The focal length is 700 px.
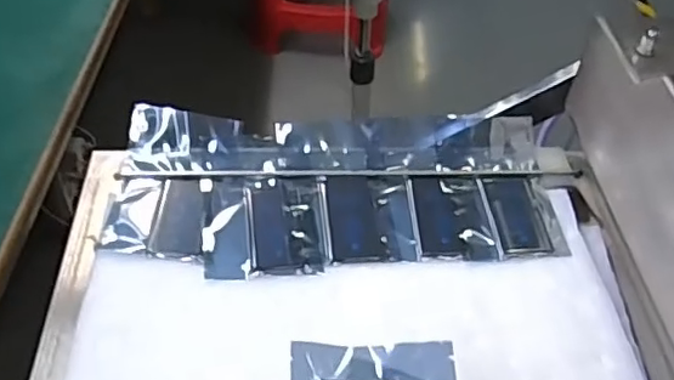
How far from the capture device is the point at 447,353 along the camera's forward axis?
1.312ft

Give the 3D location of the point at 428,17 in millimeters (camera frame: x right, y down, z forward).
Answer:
(323, -611, 2472)

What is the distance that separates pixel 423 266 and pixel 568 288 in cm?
11.6

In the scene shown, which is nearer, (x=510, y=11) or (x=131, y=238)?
(x=131, y=238)

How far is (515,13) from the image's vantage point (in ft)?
7.858

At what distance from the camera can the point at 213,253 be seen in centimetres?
55.8

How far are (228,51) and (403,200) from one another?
4.955 ft

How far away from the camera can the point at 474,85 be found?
2.557 meters

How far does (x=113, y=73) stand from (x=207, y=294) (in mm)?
1607

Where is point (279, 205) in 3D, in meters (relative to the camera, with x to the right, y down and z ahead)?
(-0.049, 0.013, 0.592)

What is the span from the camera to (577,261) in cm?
57.5

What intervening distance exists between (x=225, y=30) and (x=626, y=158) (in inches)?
62.81

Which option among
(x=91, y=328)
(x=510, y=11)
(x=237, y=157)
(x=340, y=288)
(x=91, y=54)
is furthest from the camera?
(x=510, y=11)

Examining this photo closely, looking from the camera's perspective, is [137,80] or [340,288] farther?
[137,80]

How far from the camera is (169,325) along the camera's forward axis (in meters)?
0.506

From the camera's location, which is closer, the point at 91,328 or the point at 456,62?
the point at 91,328

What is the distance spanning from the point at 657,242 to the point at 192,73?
170.8 centimetres

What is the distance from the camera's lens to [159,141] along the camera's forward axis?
612 mm

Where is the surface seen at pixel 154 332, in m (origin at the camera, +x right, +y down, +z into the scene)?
(-0.131, 0.102, 0.501)

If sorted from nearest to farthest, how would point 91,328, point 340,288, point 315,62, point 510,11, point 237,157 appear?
point 91,328 → point 340,288 → point 237,157 → point 315,62 → point 510,11

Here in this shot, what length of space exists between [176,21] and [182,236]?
154.3 cm

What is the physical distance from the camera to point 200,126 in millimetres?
621

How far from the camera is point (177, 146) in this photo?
613 millimetres
